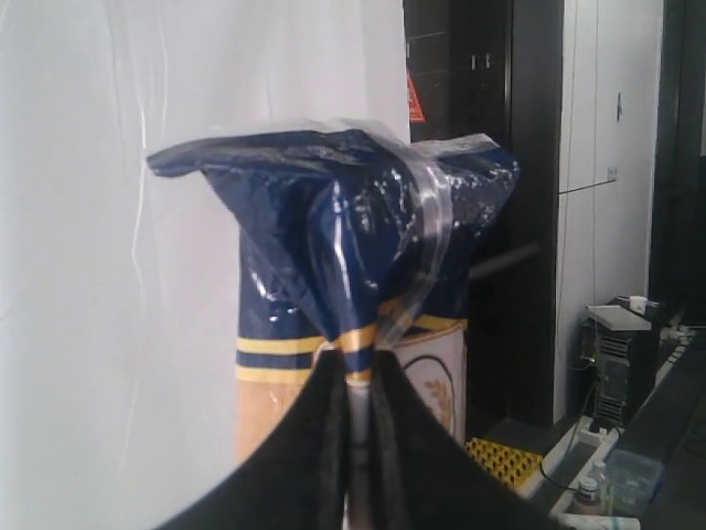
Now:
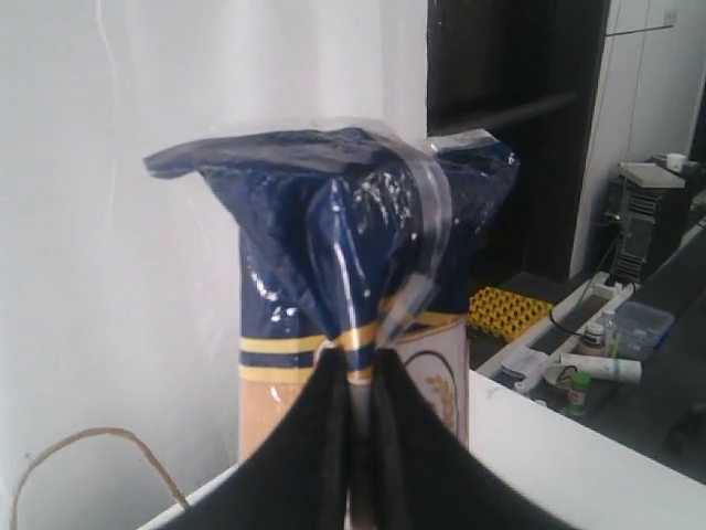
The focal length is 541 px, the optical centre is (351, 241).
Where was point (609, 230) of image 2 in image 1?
[586, 374]
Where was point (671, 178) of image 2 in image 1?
[637, 320]
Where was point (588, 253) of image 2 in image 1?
[569, 397]
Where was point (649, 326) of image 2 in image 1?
[640, 475]
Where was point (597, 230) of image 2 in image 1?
[575, 374]
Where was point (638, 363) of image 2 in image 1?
[636, 521]
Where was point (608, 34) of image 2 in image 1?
[561, 192]
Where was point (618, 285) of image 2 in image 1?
[602, 430]
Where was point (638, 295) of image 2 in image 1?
[623, 440]
